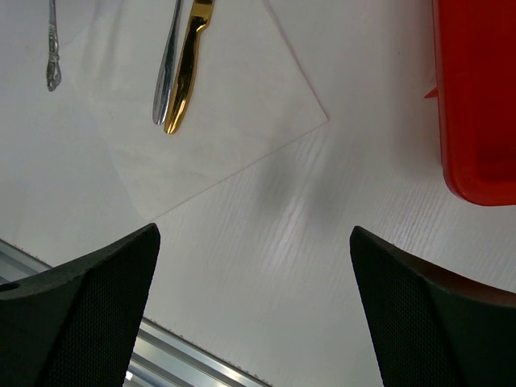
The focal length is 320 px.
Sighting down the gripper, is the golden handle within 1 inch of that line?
No.

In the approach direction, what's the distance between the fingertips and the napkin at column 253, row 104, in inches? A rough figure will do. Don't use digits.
Six inches.

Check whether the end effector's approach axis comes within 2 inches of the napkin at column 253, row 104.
Yes.

